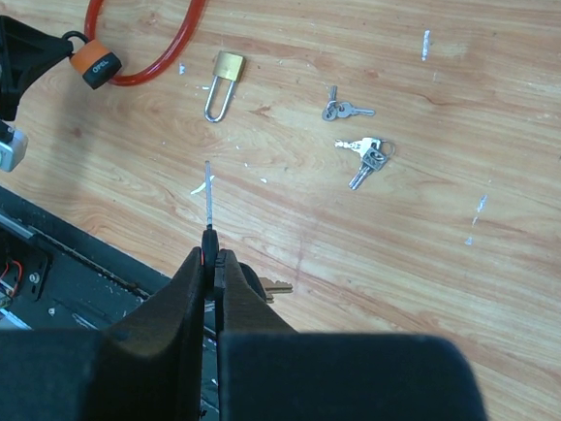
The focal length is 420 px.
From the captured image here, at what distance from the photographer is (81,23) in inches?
20.55

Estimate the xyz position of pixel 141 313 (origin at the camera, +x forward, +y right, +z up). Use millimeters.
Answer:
(85, -29, -22)

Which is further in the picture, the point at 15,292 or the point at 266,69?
the point at 15,292

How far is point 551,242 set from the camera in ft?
1.108

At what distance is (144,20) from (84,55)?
0.085 metres

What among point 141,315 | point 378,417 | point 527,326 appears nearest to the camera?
point 378,417

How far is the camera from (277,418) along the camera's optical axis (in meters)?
0.030

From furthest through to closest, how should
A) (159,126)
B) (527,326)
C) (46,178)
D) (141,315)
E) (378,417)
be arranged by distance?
(46,178) > (159,126) > (527,326) > (141,315) > (378,417)

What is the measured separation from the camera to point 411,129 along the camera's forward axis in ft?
1.230

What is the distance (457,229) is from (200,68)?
0.306 metres

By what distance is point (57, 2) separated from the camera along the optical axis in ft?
1.768

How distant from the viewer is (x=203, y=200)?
44.5 cm

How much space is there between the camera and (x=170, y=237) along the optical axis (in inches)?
18.10

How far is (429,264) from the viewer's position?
366 millimetres

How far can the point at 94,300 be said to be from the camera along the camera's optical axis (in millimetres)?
496

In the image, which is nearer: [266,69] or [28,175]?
[266,69]

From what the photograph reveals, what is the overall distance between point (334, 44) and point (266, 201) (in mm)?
163

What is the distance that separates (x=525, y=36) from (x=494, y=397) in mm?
284

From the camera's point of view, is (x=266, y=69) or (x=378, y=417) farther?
(x=266, y=69)

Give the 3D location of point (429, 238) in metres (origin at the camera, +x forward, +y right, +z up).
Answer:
(0.367, 0.124, -0.023)

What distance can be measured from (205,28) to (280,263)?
0.269 meters

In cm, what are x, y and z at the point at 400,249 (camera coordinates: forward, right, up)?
(37.5, 10.2, -3.4)

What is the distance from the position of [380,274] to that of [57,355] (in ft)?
1.202
